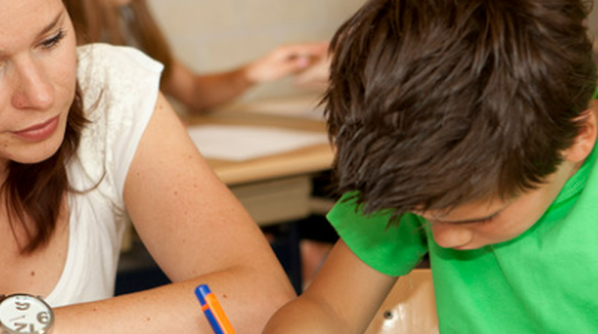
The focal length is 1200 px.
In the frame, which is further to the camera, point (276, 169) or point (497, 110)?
point (276, 169)

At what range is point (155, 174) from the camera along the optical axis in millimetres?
1458

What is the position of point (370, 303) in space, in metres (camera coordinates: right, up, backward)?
(0.08, -0.15, -1.32)

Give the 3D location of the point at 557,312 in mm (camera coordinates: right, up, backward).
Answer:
(261, -147, -1232)

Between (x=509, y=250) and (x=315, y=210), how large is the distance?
5.55ft

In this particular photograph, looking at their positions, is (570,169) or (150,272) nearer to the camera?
(570,169)

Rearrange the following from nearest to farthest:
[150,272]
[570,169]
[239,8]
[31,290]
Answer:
[570,169]
[31,290]
[150,272]
[239,8]

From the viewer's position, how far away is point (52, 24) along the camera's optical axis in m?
1.28

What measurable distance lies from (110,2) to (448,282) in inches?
68.4

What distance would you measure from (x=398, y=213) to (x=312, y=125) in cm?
186

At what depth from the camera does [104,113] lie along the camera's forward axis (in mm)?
1499

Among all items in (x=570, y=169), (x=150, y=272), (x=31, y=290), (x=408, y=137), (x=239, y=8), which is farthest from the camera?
(x=239, y=8)

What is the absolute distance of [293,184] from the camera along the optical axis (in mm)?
2511

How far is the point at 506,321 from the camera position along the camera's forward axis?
129cm

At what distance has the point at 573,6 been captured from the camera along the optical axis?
109cm

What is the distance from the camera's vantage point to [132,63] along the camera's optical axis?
1.56 metres

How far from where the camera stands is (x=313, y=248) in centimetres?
333

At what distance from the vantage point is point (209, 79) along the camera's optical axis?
10.4 feet

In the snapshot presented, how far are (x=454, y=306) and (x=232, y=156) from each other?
121 centimetres

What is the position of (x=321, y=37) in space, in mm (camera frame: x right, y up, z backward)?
(72, 415, -3855)

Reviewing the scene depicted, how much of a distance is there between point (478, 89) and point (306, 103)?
7.56 feet

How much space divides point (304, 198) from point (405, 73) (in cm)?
153
